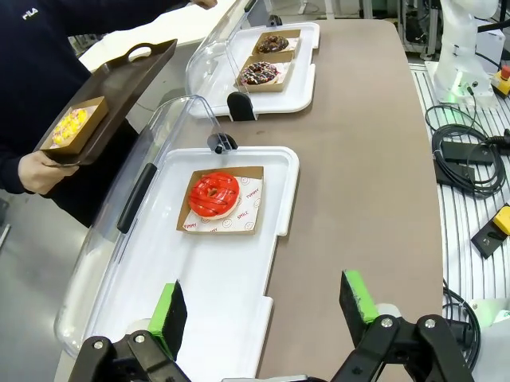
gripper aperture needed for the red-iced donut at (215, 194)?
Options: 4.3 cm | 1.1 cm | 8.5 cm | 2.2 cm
8.5 cm
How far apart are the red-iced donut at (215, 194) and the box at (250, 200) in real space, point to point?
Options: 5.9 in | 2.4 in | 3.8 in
2.4 in
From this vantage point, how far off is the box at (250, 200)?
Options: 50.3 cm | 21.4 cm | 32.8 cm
50.3 cm
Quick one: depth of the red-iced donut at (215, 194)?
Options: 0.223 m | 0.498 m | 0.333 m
0.498 m
